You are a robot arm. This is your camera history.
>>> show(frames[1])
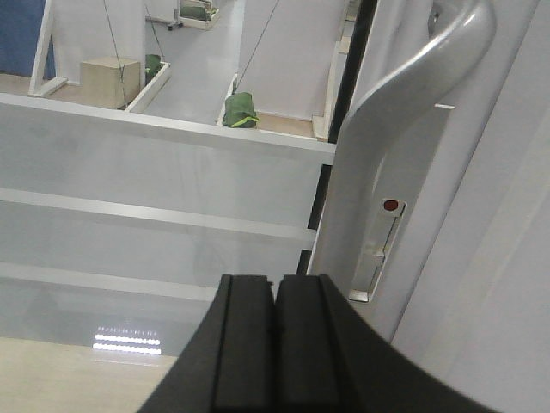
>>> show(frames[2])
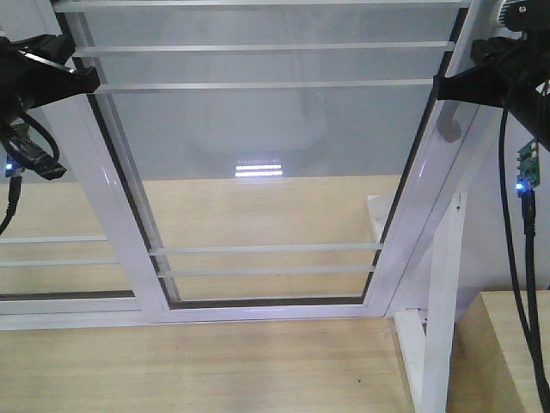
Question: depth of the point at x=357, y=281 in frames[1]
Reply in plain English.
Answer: The point at x=357, y=281 in frames[1] sits about 30.1 centimeters away.

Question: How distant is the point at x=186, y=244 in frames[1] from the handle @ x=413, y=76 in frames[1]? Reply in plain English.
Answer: About 18.9 centimeters apart.

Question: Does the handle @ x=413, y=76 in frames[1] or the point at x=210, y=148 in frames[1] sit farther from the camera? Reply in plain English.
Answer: The point at x=210, y=148 in frames[1] is further away.

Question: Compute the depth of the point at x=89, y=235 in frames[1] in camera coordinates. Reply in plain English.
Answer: About 29.8 centimeters.

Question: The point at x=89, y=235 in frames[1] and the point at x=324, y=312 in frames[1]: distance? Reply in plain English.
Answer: That's roughly 24.3 centimeters.

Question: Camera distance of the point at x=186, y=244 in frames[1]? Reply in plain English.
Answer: Its depth is about 30.2 centimeters.

